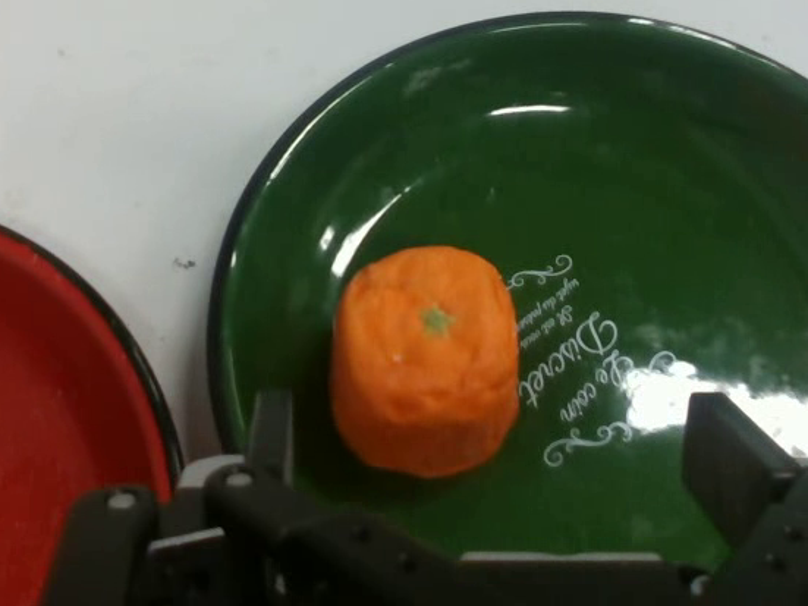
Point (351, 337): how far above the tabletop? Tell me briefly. It's 4.8cm up.
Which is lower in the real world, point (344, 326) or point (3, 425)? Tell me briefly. It's point (3, 425).
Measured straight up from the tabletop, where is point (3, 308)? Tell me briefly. It's 1.6cm up.
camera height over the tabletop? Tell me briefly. The camera is at 27.3cm.
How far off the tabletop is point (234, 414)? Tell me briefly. It's 3.2cm up.
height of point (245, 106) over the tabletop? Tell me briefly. Its height is 0.0cm.
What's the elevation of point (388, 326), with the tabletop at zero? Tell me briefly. Its height is 4.9cm.
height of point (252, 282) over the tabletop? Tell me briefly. Its height is 2.6cm.
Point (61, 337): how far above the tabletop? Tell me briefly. It's 2.2cm up.
